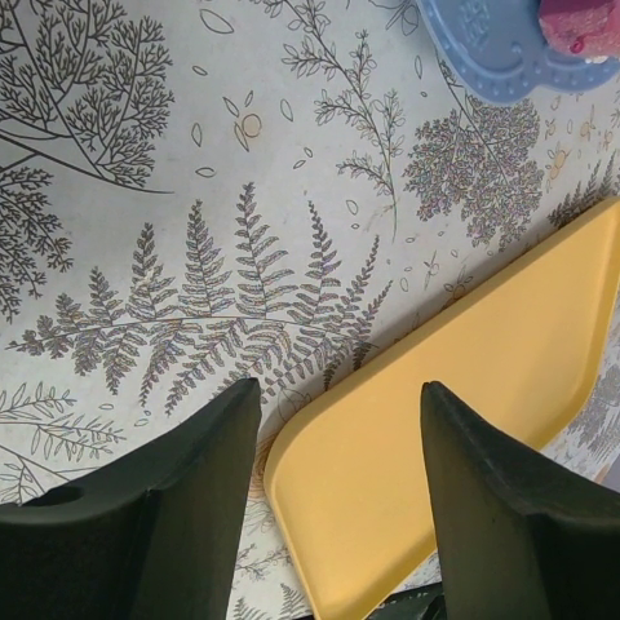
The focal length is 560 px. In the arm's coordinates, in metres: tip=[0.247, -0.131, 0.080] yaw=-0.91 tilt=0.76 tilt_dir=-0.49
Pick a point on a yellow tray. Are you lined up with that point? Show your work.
Yellow tray: pixel (512, 348)
Spot straight below the gripper: (205, 280)
Gap right in the image ≈ 0.208 m
Gap up in the image ≈ -0.126 m
Image right, in the arm's axes = (cos(yaw), sin(yaw)) = (cos(-0.91), sin(-0.91)) = (0.614, -0.790)
Image up, in the arm's axes = (-sin(yaw), cos(yaw)) = (0.790, 0.614)
Move = gap right × image right + gap up × image up = 0.208 × (0.614, -0.790) + (-0.126) × (0.790, 0.614) = (0.028, -0.242) m
Target = tip + move = (0.247, -0.131) + (0.028, -0.242) = (0.275, -0.373) m
Distance to move = √(0.028² + (-0.242)²) = 0.244 m
Lined up (within 0.02 m)? 0.244 ≥ 0.02, so no
